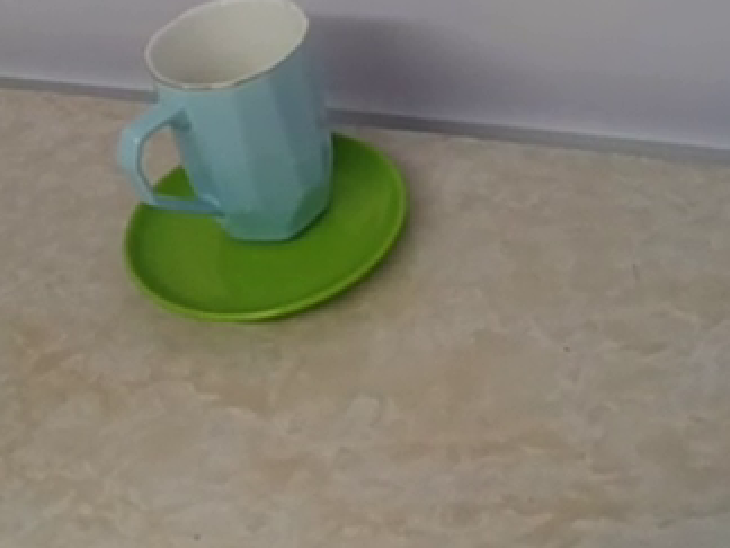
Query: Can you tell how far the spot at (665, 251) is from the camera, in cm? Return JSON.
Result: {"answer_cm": 55.8}
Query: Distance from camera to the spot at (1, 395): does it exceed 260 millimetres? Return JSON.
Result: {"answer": true}
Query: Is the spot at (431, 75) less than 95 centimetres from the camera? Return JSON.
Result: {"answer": true}
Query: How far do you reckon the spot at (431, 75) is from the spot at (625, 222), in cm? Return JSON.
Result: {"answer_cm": 16.2}
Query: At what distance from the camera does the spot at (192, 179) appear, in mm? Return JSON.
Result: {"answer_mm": 576}
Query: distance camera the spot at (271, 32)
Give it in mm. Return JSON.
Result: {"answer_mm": 569}
